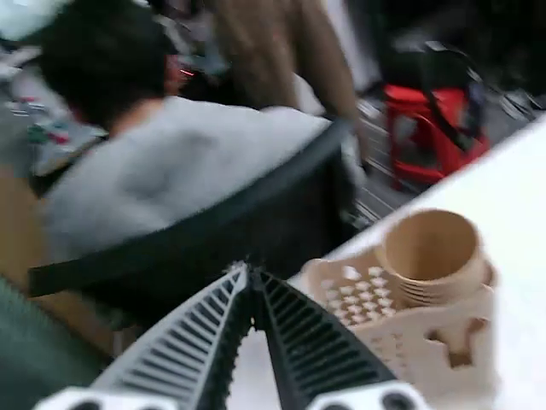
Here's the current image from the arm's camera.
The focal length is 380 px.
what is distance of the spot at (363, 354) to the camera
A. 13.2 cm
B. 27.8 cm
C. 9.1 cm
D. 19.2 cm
C
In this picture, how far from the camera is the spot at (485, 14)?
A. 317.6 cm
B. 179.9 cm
B
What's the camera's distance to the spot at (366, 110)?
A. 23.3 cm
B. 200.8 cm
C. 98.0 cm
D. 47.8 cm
B
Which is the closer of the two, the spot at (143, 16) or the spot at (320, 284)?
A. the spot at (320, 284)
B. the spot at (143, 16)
A
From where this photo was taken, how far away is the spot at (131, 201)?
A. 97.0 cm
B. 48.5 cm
B
